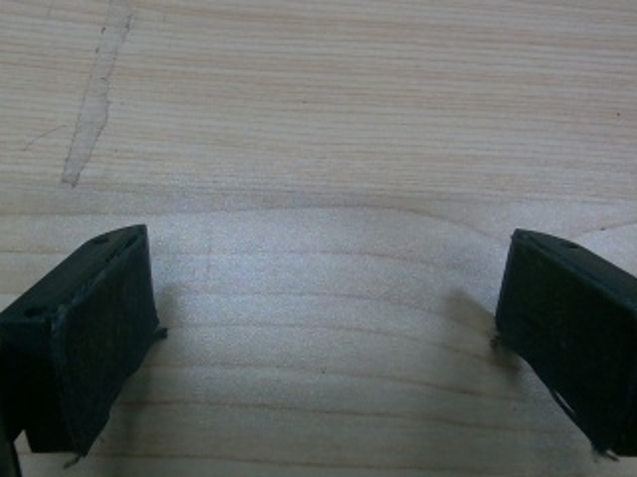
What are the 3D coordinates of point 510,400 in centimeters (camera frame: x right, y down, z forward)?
(4.2, 3.5, 9.7)

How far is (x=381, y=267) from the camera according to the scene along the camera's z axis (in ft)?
0.36

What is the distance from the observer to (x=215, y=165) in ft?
0.39

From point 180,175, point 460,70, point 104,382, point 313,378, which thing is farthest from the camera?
point 460,70

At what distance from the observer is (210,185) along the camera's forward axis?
11.6 centimetres

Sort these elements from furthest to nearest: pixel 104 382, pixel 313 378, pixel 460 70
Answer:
pixel 460 70
pixel 313 378
pixel 104 382

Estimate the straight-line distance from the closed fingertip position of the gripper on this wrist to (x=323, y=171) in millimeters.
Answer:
26

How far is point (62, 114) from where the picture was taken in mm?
123

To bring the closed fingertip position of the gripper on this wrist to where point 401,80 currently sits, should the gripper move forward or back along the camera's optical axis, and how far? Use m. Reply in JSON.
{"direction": "forward", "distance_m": 0.025}

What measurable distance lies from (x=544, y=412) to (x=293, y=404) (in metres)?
0.05

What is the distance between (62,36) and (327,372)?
0.14 m

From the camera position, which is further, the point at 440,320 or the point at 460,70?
the point at 460,70

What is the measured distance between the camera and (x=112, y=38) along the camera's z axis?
139 mm

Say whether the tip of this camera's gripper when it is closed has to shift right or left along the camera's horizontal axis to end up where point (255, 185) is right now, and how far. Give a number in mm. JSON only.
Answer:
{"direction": "left", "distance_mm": 19}

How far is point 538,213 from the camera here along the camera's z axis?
119 mm

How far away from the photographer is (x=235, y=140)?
123 millimetres

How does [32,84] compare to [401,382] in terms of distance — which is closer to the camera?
[401,382]

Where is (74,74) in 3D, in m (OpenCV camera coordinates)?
(-0.078, -0.053, 0.131)

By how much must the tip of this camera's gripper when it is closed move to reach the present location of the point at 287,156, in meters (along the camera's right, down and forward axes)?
(-0.011, -0.030, 0.009)

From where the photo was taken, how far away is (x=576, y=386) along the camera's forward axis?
0.247ft

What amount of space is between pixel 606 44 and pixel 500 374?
122mm

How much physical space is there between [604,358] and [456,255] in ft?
0.15

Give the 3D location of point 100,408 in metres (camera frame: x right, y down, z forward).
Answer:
(-0.035, 0.027, 0.066)

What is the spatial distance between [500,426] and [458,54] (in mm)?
113

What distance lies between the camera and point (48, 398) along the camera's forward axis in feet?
0.19

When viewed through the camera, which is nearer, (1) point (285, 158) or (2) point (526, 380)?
(2) point (526, 380)
